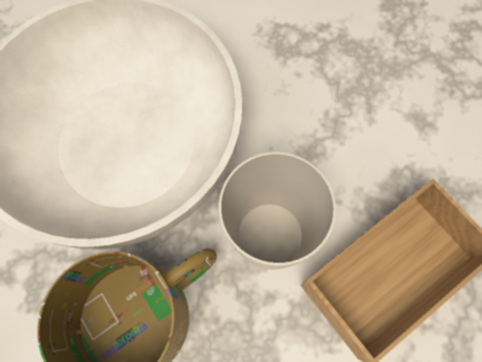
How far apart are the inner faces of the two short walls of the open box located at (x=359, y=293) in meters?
0.113
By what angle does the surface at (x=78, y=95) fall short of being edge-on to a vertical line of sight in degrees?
57
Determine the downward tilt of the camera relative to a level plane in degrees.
71
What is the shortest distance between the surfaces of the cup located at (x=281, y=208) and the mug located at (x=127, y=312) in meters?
0.013
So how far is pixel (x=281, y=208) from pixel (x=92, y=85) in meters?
0.199
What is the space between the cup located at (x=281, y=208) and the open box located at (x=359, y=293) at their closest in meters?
0.013
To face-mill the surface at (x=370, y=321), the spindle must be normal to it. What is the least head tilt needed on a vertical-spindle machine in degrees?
0
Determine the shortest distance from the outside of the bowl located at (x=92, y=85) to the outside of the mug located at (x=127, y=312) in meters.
0.005
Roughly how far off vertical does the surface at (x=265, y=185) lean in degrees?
6
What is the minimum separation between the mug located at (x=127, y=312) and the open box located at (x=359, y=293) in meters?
0.062
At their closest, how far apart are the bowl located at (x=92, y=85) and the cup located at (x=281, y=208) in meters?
0.014
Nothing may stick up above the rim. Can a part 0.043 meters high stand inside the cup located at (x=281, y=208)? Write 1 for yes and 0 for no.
1
